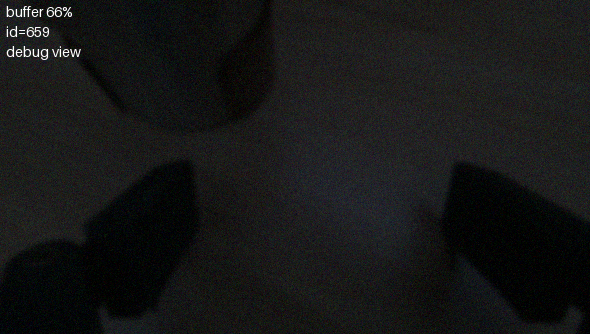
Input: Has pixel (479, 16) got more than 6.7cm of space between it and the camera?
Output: Yes
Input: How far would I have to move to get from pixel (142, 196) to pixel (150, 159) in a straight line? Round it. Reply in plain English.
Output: Measured in 3D, the distance from pixel (142, 196) to pixel (150, 159) is 5cm.
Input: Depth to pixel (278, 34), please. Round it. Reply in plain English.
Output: Pixel (278, 34) is at a depth of 14cm.
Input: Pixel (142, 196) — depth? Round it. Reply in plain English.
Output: Relative to the camera, pixel (142, 196) sits at a depth of 7cm.
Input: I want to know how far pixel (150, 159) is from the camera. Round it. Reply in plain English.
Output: The z-distance from the camera to pixel (150, 159) is 11cm.
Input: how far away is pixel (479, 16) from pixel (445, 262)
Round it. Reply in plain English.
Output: The segment joining pixel (445, 262) and pixel (479, 16) has a length of 12cm.
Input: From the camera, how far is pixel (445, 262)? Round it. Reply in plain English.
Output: The depth of pixel (445, 262) is 10cm.
